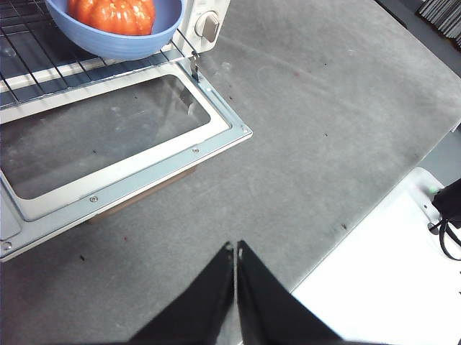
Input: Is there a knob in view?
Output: Yes, near the top.
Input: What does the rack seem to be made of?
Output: It seems to be made of dark metal wire.
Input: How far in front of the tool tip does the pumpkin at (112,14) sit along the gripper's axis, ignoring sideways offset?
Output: approx. 10.7 inches
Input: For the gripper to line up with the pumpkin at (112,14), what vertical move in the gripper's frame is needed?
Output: up: 4.2 inches
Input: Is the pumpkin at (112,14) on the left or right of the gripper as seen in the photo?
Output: left
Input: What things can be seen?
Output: A toaster oven with an open glass door, a wire rack, a blue bowl, a reddish-orange object, a grey surface and dark gripper fingers.
